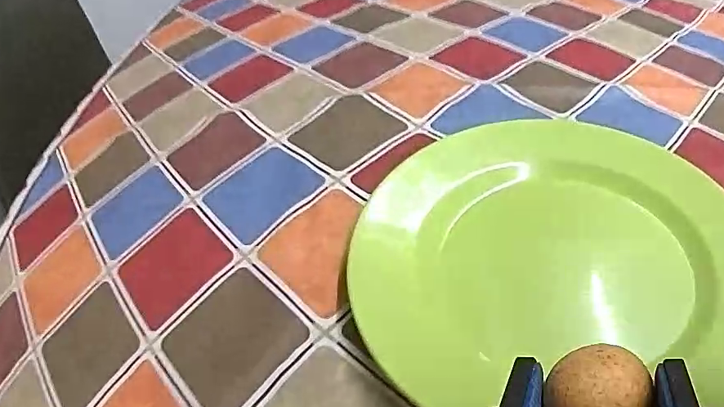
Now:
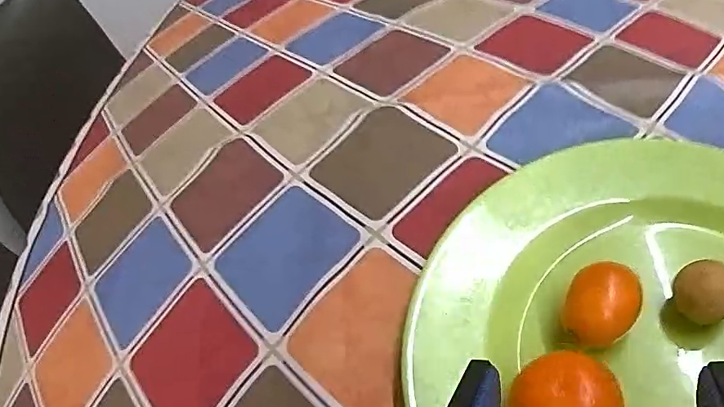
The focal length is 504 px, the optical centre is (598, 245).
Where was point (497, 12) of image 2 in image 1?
[450, 33]
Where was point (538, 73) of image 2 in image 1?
[478, 78]
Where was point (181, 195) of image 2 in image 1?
[176, 151]
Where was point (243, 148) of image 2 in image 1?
[233, 119]
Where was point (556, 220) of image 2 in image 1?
[476, 173]
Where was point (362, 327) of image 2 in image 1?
[319, 241]
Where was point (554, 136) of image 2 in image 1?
[485, 122]
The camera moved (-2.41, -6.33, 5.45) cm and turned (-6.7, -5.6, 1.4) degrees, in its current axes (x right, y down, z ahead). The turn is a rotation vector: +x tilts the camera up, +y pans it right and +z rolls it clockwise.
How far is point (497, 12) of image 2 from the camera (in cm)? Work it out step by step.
Match in image 1: (450, 33)
Lens distortion: too large to triangulate
Depth: about 36.6 cm
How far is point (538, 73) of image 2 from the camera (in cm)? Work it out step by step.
Match in image 1: (478, 78)
Lens distortion: too large to triangulate
Depth: about 31.7 cm
